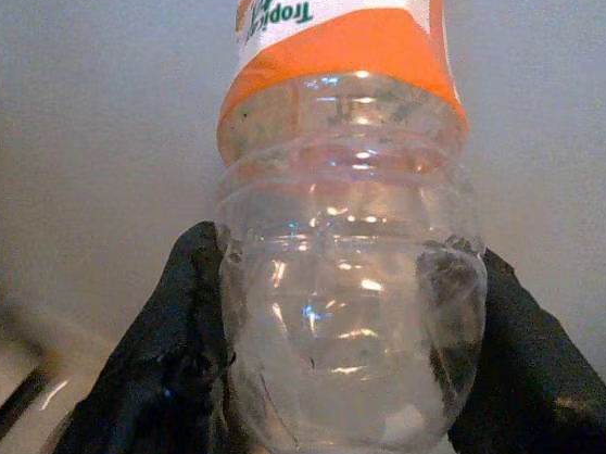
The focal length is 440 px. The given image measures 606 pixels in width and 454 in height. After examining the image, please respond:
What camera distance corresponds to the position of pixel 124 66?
236 millimetres

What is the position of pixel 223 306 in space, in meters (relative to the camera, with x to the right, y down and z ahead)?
(-0.014, 0.014, 0.078)

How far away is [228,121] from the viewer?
0.305ft

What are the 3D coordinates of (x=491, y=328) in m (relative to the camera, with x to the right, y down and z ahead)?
(0.030, 0.016, 0.072)

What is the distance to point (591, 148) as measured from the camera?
0.180 metres

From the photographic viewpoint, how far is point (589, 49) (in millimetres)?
154

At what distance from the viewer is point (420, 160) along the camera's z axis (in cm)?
8.0

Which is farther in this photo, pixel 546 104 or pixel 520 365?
pixel 546 104

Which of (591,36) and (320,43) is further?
(591,36)

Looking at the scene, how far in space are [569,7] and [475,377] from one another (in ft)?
0.448

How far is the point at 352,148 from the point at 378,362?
0.118 feet

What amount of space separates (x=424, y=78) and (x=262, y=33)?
35mm

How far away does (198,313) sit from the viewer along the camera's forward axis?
7.1 centimetres

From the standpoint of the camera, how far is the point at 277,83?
8.4 cm

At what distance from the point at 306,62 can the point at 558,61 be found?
12.4cm

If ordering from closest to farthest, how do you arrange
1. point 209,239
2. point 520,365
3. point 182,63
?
point 520,365, point 209,239, point 182,63

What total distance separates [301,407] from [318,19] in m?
0.072

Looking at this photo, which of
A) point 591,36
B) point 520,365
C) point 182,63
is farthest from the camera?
point 182,63

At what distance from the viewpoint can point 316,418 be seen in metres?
0.072

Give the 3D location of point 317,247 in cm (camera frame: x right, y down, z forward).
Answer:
(0.2, 0.3, 7.3)

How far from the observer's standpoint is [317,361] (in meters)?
0.071

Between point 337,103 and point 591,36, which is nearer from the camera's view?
point 337,103

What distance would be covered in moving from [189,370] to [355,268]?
0.096 feet
